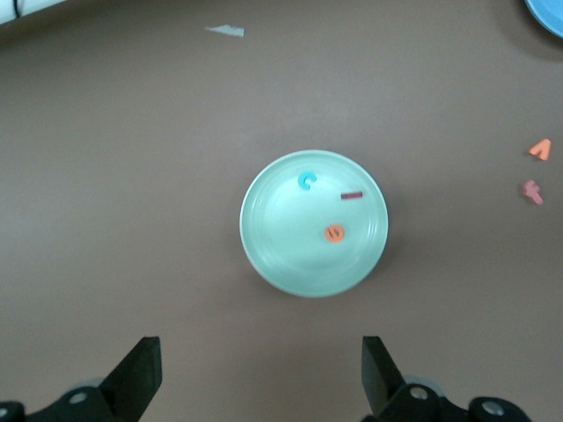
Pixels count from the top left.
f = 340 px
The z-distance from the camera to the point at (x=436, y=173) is 45 cm.
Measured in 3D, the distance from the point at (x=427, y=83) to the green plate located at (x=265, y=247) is 31 cm.
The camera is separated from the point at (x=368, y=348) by 14 cm.
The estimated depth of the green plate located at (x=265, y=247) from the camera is 48 cm.
